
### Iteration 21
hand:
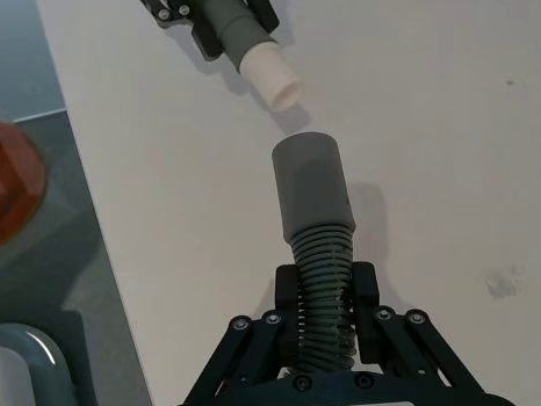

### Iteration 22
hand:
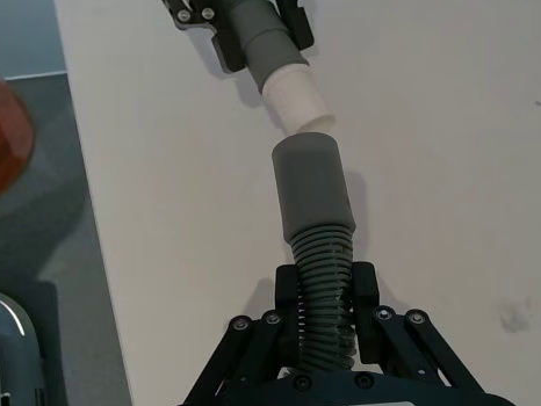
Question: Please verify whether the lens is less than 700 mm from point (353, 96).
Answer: Yes

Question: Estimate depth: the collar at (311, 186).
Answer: ~163 mm

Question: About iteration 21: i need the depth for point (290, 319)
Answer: ~150 mm

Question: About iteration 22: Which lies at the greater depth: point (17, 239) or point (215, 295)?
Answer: Point (17, 239)

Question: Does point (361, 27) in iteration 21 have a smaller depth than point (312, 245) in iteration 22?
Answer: No

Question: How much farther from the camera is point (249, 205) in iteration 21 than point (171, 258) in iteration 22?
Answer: 41 mm

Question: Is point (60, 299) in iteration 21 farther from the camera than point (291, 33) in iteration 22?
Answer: Yes

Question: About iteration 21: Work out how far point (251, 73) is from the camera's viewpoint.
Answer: ~211 mm

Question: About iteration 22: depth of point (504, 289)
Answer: ~229 mm

